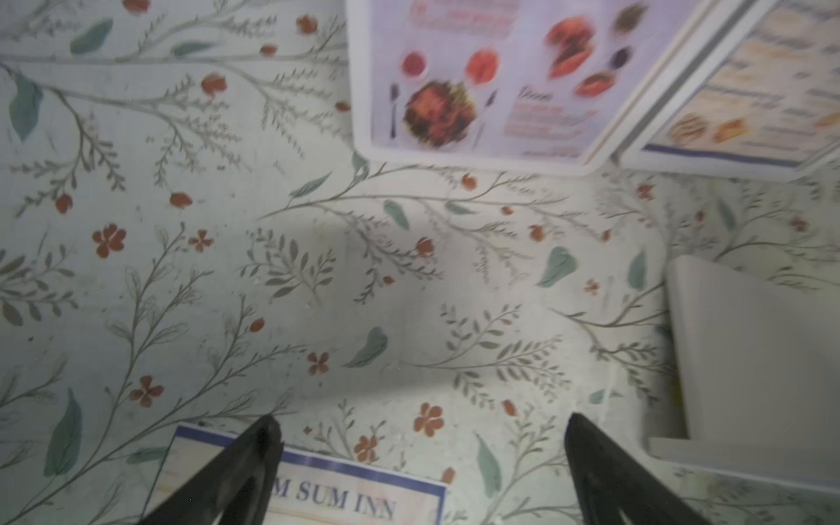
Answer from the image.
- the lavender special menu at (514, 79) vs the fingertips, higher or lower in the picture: higher
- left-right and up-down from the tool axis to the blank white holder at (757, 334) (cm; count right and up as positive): (+23, -5)
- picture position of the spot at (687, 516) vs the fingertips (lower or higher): lower
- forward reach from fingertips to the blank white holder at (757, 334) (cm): 10
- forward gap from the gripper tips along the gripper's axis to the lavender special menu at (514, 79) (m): 0.10
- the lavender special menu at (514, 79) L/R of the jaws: right
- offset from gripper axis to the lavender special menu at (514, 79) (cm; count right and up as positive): (+5, +10)
